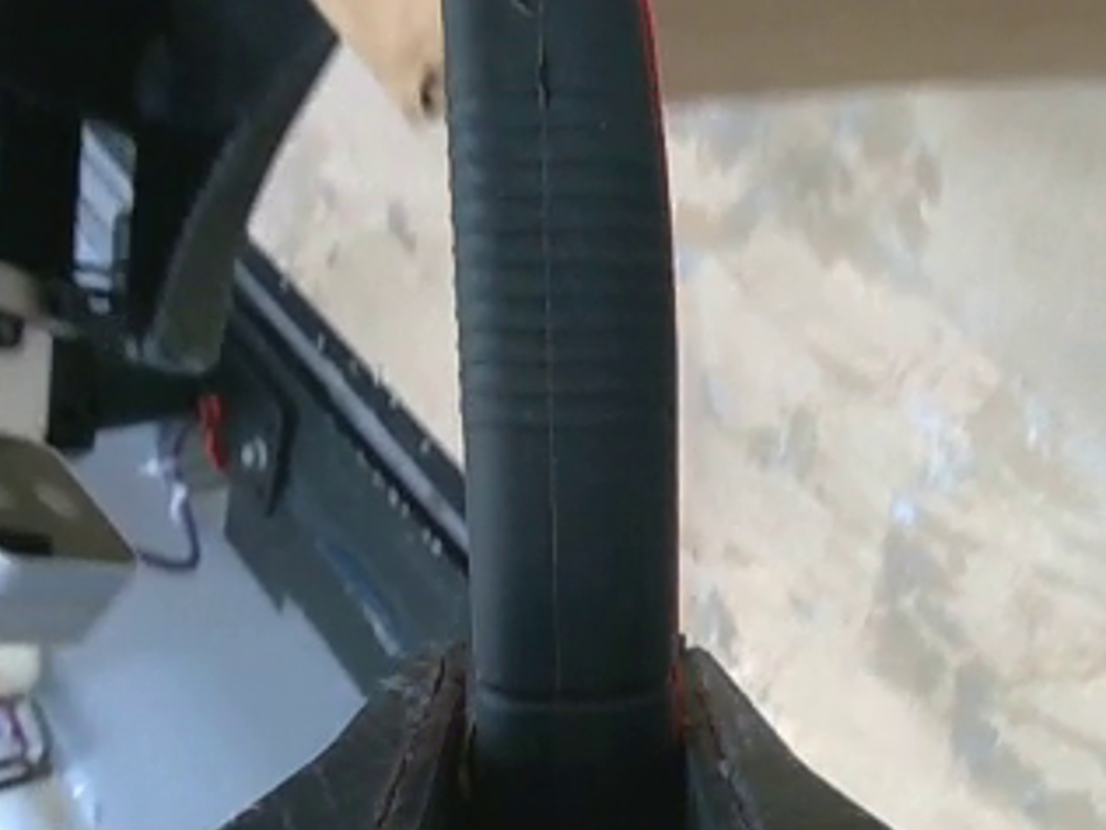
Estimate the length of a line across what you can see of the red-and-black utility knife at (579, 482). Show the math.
Physical size ≈ 1.7 cm
Edges: (467, 486), (676, 479)
Size in the image = √((676 - 467)² + (486 - 479)²) = 209 px
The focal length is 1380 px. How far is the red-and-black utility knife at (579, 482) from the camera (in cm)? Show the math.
Depth = focal length × physical size / size in the image = 1380 × 1.7 / 209 = 11.2 cm
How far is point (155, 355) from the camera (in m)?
0.294
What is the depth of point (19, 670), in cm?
106.5
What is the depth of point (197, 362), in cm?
30.4
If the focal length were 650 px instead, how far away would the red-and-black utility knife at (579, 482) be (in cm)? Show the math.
Depth = focal length × physical size / size in the image = 650 × 1.7 / 209 = 5.3 cm
